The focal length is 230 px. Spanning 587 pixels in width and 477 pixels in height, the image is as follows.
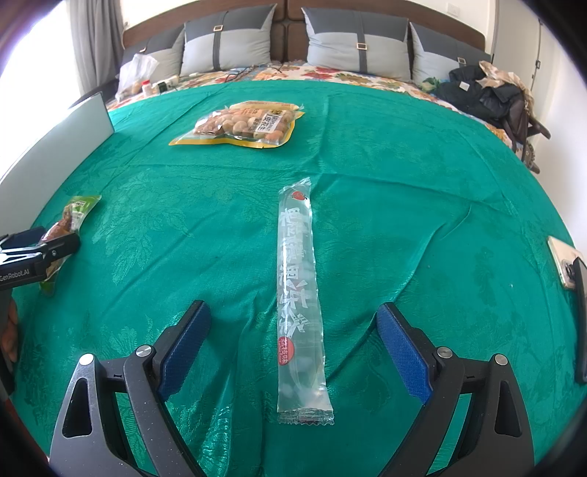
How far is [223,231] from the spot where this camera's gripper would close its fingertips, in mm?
67

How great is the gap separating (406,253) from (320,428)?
115 millimetres

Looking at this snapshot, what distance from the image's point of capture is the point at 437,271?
12.6 cm

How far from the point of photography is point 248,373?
9.5 centimetres

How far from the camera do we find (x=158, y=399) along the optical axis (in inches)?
1.81

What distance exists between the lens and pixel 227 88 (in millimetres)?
391

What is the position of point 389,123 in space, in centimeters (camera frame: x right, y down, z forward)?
(13.9, -16.8, 26.5)

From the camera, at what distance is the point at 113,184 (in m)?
0.196

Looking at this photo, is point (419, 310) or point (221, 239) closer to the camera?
point (419, 310)

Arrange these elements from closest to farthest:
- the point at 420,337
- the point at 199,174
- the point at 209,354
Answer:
the point at 420,337 < the point at 209,354 < the point at 199,174

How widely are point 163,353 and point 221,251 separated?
80mm

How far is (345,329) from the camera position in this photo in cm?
10.8

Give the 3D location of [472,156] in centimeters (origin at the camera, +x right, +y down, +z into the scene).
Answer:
(26.2, -12.4, 22.9)

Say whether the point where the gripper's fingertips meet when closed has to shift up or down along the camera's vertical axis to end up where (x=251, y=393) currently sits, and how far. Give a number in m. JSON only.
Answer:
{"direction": "down", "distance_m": 0.035}

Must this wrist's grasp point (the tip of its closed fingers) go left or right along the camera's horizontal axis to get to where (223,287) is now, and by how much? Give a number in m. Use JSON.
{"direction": "left", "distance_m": 0.040}

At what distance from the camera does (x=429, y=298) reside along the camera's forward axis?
0.115 metres

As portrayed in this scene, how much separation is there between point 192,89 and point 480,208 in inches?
24.00

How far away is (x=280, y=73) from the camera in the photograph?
29.69 inches

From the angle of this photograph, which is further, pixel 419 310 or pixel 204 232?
pixel 204 232

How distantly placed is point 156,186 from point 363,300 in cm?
20.1

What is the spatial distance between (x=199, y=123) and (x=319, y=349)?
0.267m

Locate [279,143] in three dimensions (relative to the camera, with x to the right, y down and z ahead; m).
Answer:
(-0.011, -0.094, 0.201)

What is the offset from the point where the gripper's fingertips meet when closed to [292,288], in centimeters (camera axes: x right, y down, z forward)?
(0.0, -1.5, -2.4)

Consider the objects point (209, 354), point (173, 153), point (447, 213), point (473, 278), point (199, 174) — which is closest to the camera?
point (209, 354)

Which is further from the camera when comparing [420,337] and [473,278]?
[473,278]

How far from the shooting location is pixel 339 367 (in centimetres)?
9.6

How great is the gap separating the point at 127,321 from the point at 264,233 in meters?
0.108
